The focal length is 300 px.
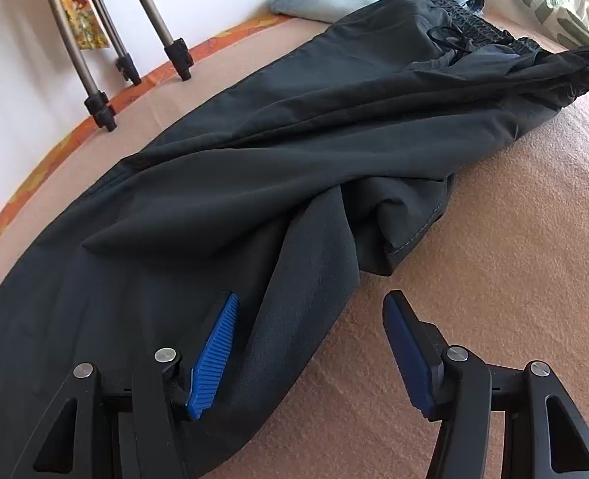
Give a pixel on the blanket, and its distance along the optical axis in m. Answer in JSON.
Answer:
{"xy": [510, 285], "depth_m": 0.207}

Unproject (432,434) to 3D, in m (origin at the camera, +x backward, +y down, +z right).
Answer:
(-0.167, 0.145, 0.097)

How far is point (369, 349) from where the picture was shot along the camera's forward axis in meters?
0.209

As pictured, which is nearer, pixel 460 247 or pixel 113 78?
pixel 460 247

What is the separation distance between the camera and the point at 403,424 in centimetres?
17.6

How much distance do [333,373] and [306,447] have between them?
0.063m

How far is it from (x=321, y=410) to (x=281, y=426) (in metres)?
0.032

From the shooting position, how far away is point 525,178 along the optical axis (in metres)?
0.252

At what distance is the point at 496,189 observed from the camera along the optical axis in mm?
253

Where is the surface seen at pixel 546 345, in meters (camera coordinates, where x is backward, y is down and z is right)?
(-0.173, 0.096, 0.211)

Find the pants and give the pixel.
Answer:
[229,169]

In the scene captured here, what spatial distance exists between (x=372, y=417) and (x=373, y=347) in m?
0.055

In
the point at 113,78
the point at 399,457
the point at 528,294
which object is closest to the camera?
the point at 399,457

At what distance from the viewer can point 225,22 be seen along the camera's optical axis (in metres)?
0.381

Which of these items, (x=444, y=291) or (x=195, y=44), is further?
(x=195, y=44)

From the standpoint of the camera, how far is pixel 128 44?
308 millimetres

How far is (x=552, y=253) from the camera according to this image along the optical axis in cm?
20.9

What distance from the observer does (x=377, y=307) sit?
0.223 metres

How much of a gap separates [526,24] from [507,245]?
0.468m
